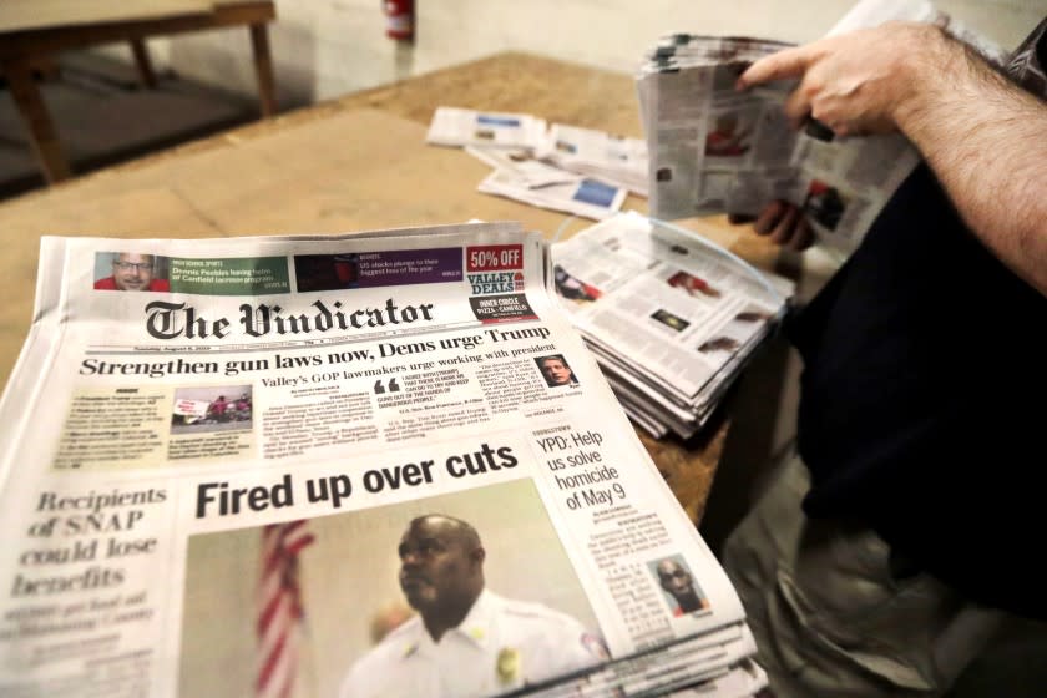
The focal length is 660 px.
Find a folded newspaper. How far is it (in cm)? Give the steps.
Position in the image: (666, 315)
Endpoints: (573, 236), (733, 378)
Size in pixels = √((733 − 573)² + (378 − 236)²) = 214 px
Actual size ≈ 25.0 cm
Distance = focal length × actual size / size in pixels = 660 × 25.0 / 214 = 77.1 cm
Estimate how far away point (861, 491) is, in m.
0.710
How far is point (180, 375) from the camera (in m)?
0.559
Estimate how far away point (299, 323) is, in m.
0.619
